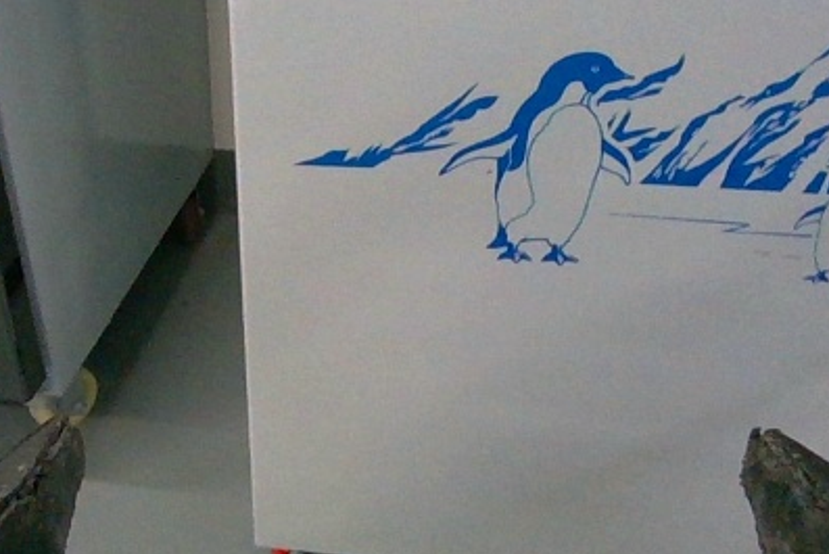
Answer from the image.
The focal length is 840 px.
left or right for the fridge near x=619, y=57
right
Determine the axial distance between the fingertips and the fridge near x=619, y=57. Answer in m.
0.335
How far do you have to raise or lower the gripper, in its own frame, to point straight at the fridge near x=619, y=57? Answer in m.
down 0.043
